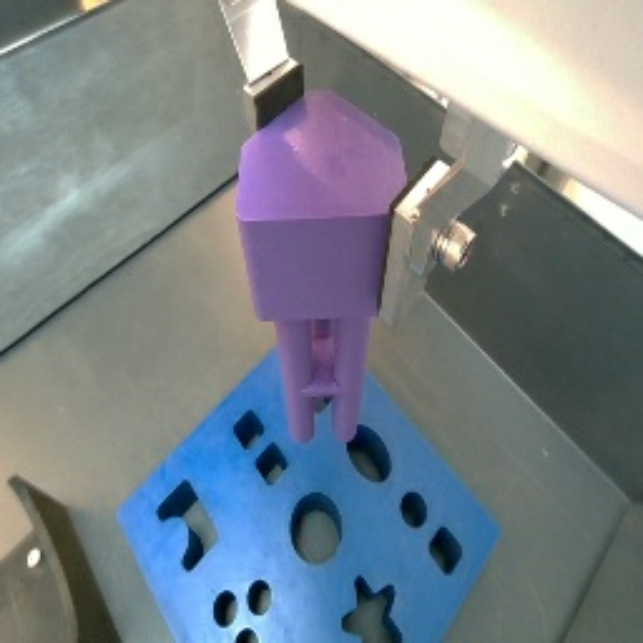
In camera coordinates, the point at (415, 483) has a depth of 13.2 in.
Of the point at (604, 388) and the point at (513, 418), the camera is closer to the point at (604, 388).
The real-world distance between the point at (423, 365) and the point at (410, 234) is approximately 13.7 in.
Comparing the point at (126, 473) with the point at (501, 96), the nearer to the camera is the point at (501, 96).
